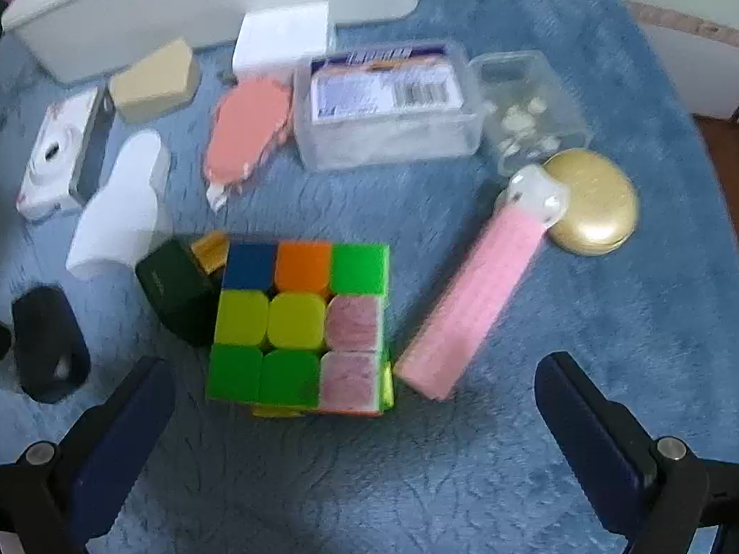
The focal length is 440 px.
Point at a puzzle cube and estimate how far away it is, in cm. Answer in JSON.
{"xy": [301, 322], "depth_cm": 12.7}
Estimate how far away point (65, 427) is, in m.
0.164
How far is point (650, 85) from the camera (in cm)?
22.2
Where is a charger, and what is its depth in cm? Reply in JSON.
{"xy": [48, 350], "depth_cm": 16.2}
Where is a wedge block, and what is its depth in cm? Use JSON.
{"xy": [155, 80], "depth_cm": 23.1}
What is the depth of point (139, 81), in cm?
23.2
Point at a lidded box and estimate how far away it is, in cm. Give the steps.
Location: (385, 101)
Opposite edges: (293, 114), (481, 95)
Apparent span = sqrt((481 - 293)^2 + (114 - 95)^2) = 189 px
Physical span: about 8.7 cm
Depth = focal length * physical span / apparent span = 440 * 8.7 / 189 = 20.3 cm
